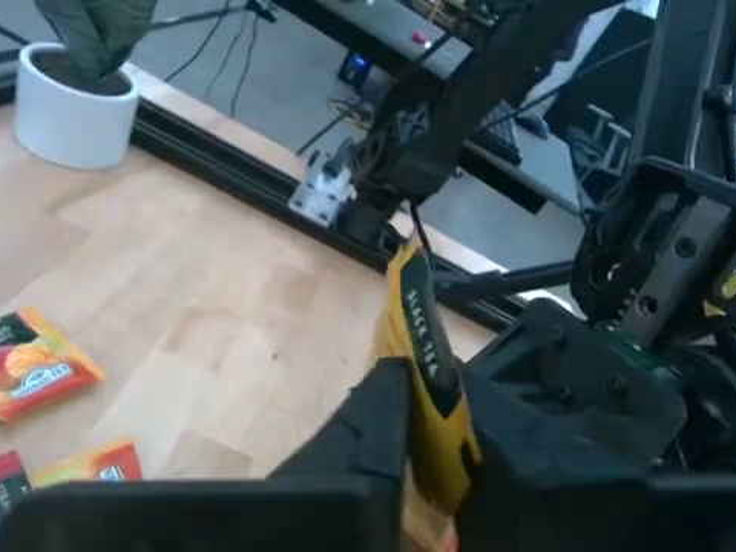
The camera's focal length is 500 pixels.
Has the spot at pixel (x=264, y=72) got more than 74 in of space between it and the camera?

yes

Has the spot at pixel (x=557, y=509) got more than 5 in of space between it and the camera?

no

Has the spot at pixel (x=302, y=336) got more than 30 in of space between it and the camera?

no

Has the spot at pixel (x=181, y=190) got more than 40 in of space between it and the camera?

no

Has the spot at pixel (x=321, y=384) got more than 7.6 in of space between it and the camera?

yes

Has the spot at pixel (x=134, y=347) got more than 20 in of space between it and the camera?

no

